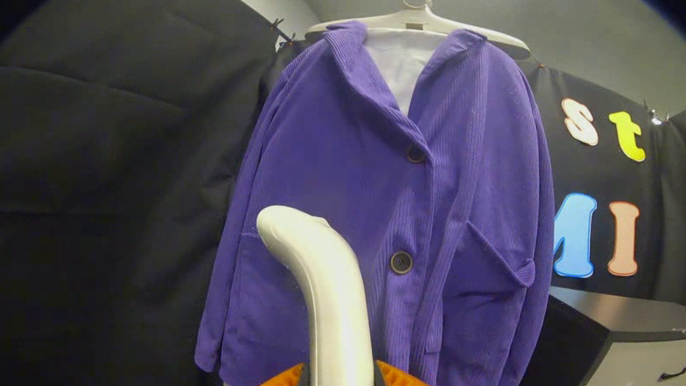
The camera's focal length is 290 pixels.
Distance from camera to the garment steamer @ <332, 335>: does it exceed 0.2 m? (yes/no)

no

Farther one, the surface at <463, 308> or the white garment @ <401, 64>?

the white garment @ <401, 64>

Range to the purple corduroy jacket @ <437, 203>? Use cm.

approximately 25 cm

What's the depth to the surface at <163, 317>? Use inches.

approximately 25 in

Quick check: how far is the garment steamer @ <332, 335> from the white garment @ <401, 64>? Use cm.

approximately 38 cm

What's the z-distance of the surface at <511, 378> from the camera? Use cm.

approximately 21 cm

